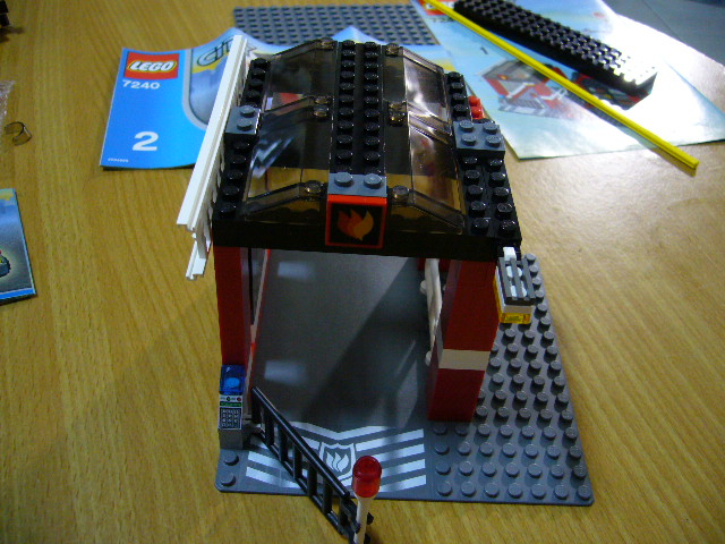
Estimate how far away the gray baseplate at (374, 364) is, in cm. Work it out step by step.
Edges: (215, 482), (594, 494)
Real size ≈ 15.1 cm
Size in the image = √((594 − 215)² + (494 − 482)²) = 379 px
Focal length ≈ 730 px
Depth = focal length × real size ÷ size in the image = 730 × 15.1 ÷ 379 = 29.1 cm
